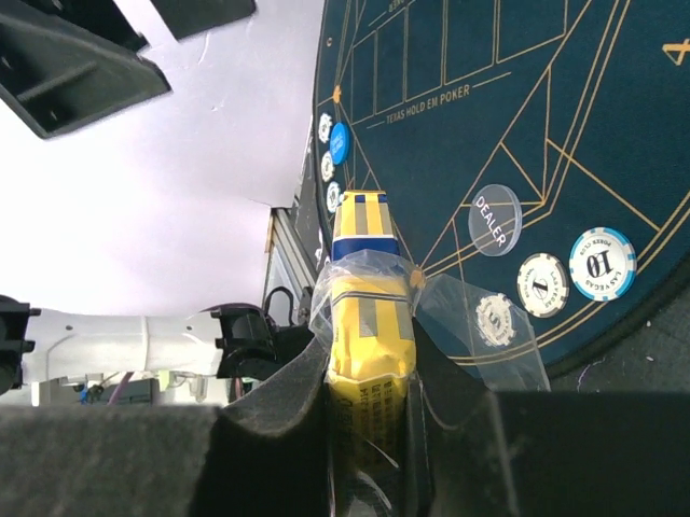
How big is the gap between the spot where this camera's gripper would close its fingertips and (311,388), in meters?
0.064

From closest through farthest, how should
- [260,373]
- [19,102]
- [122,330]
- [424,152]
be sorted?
[19,102]
[424,152]
[122,330]
[260,373]

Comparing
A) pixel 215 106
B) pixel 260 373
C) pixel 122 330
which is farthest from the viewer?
pixel 215 106

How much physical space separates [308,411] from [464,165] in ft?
1.037

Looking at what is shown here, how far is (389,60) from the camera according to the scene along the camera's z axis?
1.526ft

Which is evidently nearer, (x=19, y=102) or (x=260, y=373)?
(x=19, y=102)

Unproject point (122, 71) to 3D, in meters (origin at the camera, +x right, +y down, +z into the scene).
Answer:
(-0.109, -0.092, 0.238)

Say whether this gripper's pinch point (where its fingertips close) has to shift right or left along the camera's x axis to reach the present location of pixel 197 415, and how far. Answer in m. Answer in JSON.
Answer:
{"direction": "left", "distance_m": 0.020}

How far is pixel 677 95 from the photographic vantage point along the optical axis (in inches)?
8.17

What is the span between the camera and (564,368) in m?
0.269

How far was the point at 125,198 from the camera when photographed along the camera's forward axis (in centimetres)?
78.3

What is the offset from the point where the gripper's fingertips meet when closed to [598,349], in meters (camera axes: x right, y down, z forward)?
(0.131, 0.030, 0.098)

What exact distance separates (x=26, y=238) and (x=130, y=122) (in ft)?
0.839

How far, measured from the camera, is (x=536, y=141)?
0.289 meters

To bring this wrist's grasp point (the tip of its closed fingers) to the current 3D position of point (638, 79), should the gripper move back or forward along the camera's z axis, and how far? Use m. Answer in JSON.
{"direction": "forward", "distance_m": 0.076}

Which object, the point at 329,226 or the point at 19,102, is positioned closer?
the point at 19,102

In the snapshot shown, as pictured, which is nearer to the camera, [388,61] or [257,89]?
[388,61]

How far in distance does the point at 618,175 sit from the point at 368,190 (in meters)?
0.306

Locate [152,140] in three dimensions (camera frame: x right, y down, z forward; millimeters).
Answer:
(-295, -182, 745)

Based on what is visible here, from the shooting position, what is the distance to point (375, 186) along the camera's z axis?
49.6cm

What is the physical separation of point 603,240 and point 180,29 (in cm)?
30.2

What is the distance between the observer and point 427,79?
1.322ft

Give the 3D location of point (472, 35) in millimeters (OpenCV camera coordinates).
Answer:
(96, -168, 345)

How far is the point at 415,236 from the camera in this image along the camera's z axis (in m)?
0.423

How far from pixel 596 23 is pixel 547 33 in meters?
0.037

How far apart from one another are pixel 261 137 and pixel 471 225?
53.3 cm

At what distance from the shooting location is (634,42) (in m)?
0.227
